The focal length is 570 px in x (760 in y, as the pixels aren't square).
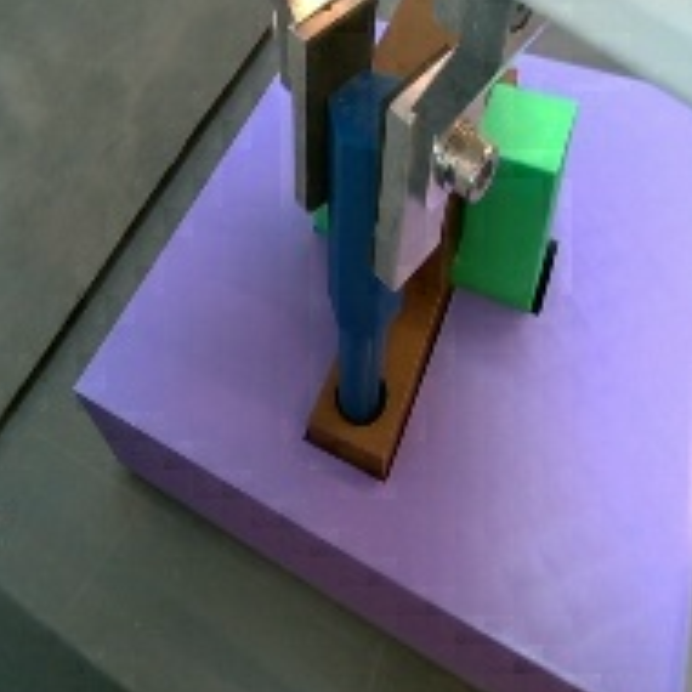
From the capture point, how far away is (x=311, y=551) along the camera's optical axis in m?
0.212

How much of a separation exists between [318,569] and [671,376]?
14.3 centimetres

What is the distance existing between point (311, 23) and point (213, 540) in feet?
0.618

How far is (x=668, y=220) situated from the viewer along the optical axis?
0.811ft

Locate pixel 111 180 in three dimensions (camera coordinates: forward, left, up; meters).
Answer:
(0.342, 0.144, 0.076)

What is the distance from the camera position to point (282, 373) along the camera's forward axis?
9.04 inches

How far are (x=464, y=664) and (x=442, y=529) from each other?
0.042 metres

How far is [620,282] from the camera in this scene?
23.5 centimetres

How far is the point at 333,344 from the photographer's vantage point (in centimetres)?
23.4

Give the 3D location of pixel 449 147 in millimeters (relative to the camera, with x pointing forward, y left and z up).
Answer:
(108, -20, 28)

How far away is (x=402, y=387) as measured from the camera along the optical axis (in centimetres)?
20.9

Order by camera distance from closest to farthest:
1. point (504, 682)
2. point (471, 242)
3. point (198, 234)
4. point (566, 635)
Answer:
point (566, 635)
point (504, 682)
point (471, 242)
point (198, 234)

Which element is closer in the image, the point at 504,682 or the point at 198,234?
the point at 504,682

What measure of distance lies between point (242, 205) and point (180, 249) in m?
0.034

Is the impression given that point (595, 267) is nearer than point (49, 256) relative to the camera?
Yes

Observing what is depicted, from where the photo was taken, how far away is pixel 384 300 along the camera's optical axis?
163 mm

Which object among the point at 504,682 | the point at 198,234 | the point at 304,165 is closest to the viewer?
the point at 304,165

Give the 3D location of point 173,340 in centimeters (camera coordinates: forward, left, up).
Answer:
(24.2, 7.4, 0.2)

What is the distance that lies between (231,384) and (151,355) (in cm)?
3.9

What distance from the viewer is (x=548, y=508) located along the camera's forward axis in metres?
0.195

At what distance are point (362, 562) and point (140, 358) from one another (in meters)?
0.115

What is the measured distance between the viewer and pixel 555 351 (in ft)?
0.731

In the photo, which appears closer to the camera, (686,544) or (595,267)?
(686,544)
